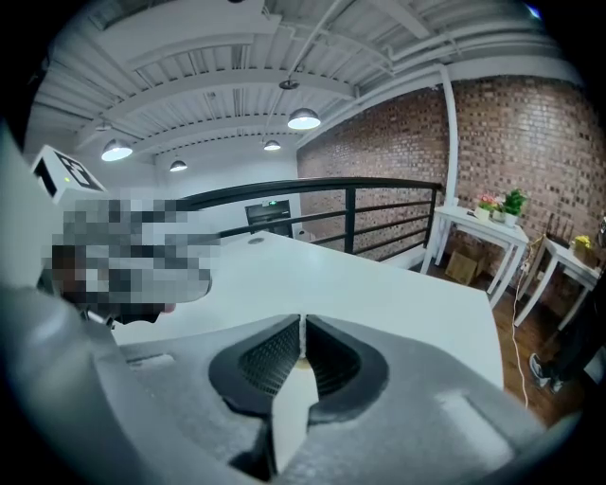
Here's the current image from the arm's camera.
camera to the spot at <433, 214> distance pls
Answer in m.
1.458
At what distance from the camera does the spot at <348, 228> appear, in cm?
100.8
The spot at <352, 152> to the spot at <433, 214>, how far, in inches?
79.7
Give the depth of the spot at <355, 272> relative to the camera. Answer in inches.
13.3
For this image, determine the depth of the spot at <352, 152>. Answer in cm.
262.4
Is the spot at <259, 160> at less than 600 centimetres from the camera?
yep
